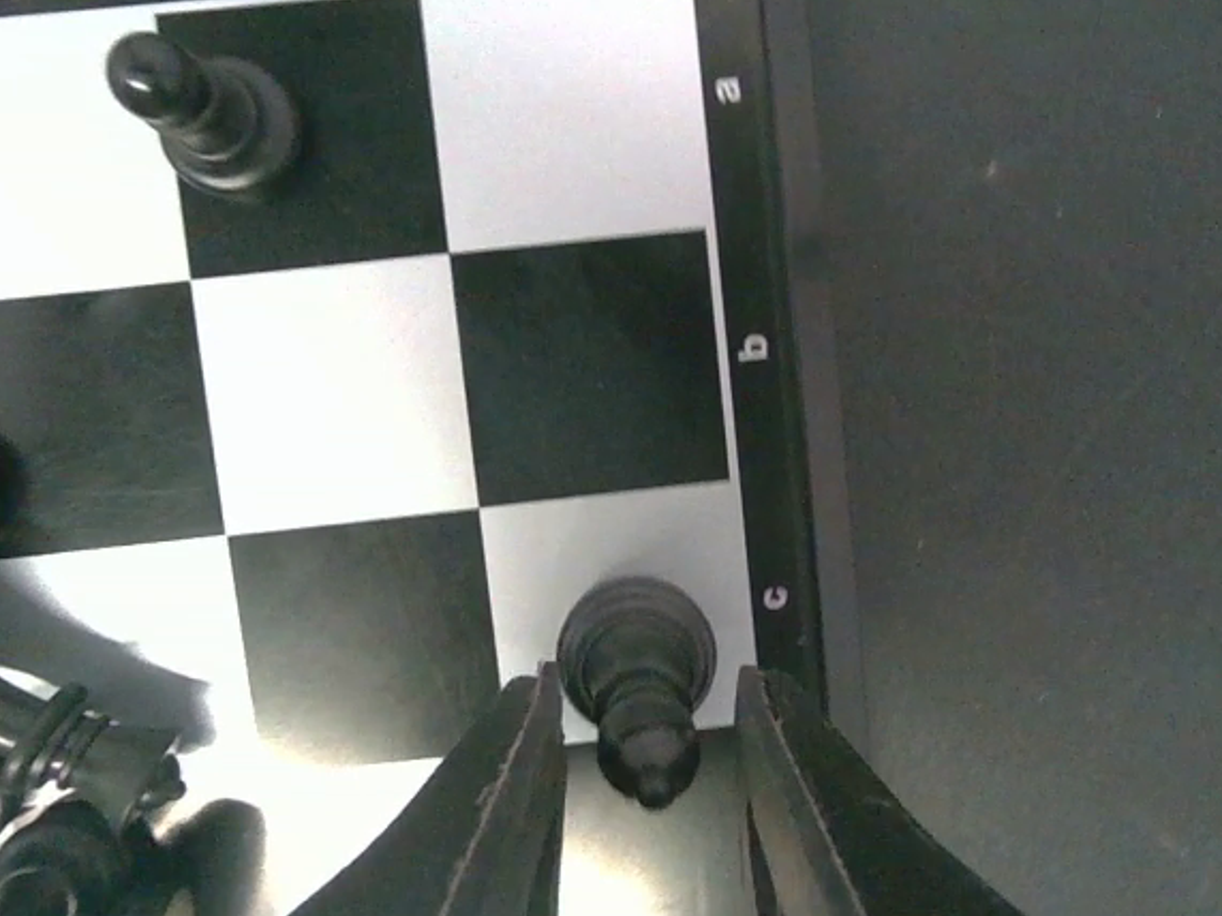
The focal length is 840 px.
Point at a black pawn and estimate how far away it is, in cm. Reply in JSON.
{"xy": [206, 112], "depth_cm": 8.4}
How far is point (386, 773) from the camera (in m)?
0.106
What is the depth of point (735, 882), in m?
0.110
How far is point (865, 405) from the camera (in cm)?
12.2
